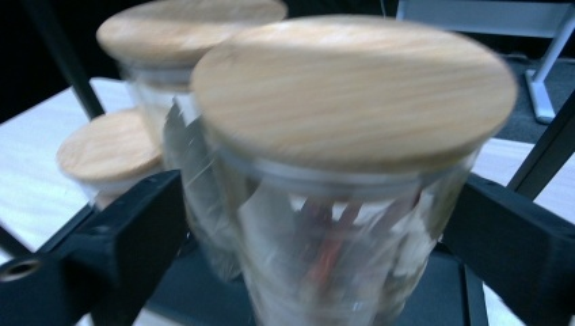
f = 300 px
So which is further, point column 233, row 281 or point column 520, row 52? point column 520, row 52
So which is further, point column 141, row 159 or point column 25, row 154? point column 25, row 154
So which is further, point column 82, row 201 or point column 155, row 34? point column 82, row 201
